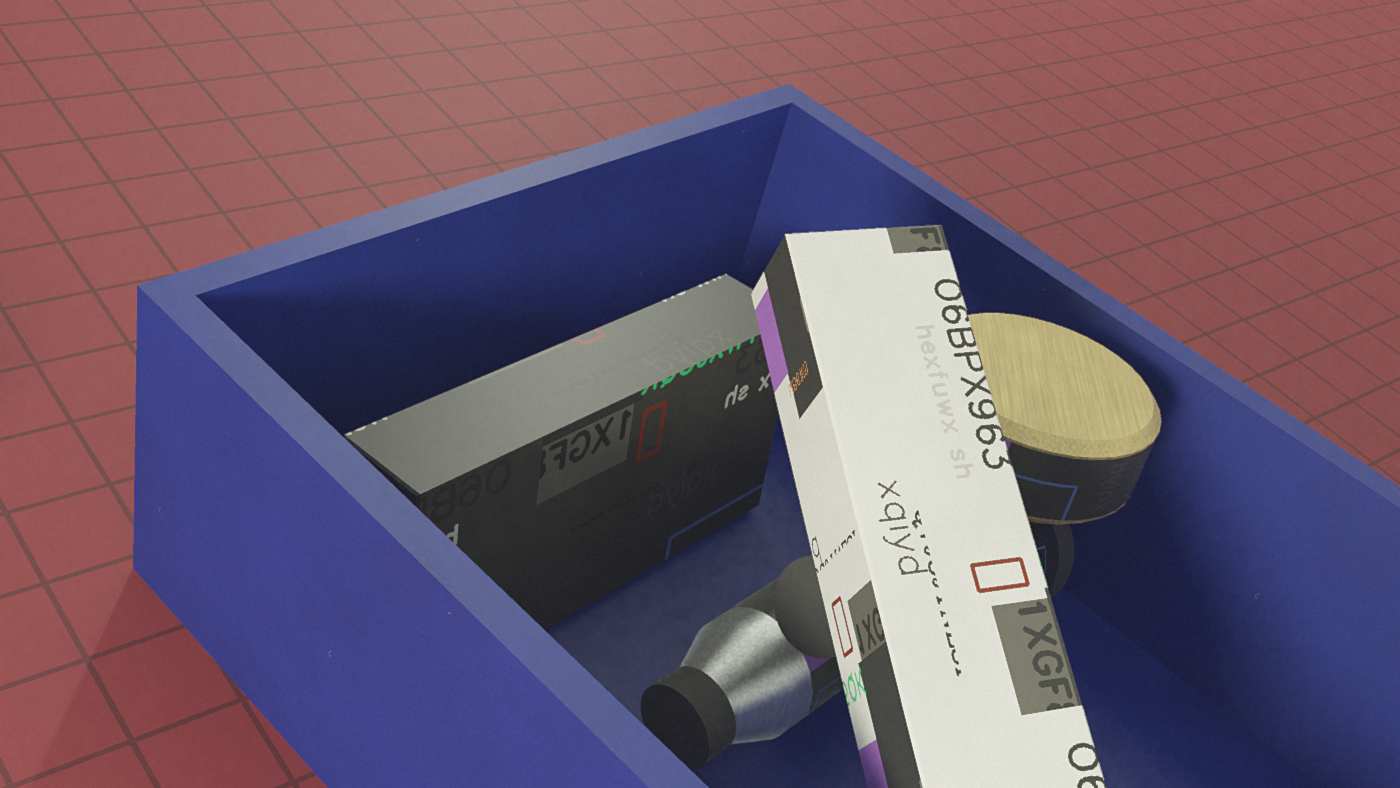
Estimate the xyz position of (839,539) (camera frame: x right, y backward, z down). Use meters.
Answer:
(0.038, -0.418, 0.039)

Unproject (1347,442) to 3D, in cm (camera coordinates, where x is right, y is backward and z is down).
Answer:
(32.0, -76.2, 2.4)

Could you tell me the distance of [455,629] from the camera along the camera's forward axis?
391mm

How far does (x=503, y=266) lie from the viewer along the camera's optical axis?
1.821 ft

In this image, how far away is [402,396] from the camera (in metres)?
0.557

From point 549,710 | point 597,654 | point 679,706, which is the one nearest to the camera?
point 549,710

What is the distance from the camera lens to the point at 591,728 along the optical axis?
14.37 inches

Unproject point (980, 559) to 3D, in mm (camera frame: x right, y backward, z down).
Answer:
(74, -408, 44)

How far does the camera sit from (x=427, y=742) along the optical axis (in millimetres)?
421

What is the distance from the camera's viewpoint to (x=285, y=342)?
19.40 inches

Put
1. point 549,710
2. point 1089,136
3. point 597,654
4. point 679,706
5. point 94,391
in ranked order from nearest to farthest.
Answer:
point 549,710
point 679,706
point 597,654
point 94,391
point 1089,136

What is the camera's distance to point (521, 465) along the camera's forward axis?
47.7 cm

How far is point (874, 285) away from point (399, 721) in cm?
18.0

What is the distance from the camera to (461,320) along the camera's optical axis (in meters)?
0.556

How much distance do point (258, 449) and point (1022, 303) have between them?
0.979 feet

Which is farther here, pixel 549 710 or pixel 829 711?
pixel 829 711

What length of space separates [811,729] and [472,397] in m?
0.166

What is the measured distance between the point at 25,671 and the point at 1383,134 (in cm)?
94.7

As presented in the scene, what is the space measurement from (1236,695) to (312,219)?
44.0 cm

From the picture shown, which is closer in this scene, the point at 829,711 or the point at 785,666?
the point at 785,666

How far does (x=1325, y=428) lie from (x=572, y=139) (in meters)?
0.409

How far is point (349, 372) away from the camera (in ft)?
1.726

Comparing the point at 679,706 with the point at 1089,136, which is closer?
the point at 679,706
